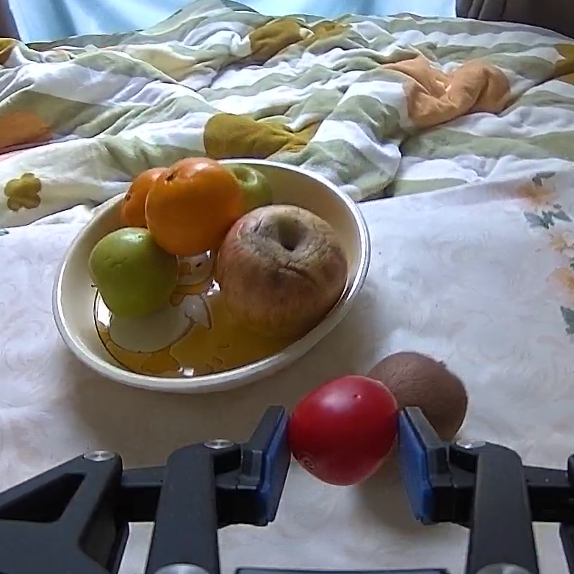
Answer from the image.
Question: If this photo were printed on thin paper and viewed through the back against a light, would the kiwi at column 420, row 381 appear to the left or right of the green fruit at column 134, row 274?
Answer: Left

Question: Imagine walking toward the camera from a point far beyond both objects along its line of sight. Which would you reach first, the wrinkled brown apple at column 281, row 267 or the red tomato at column 342, row 427?
Answer: The wrinkled brown apple

Question: Going from the top of the image toward the bottom, which do you get to later: the wrinkled brown apple at column 281, row 267 or the kiwi at column 420, row 381?
Answer: The kiwi

Question: Suppose a bug flipped the camera feed horizontally. Would the wrinkled brown apple at column 281, row 267 then show up to the right or left of the green fruit at column 134, row 274?
Answer: Left

Question: Printed on a clear overhead transparency and flipped over, which side of the wrinkled brown apple at column 281, row 267 would the kiwi at column 420, row 381 show up on, right or left?
Answer: Left

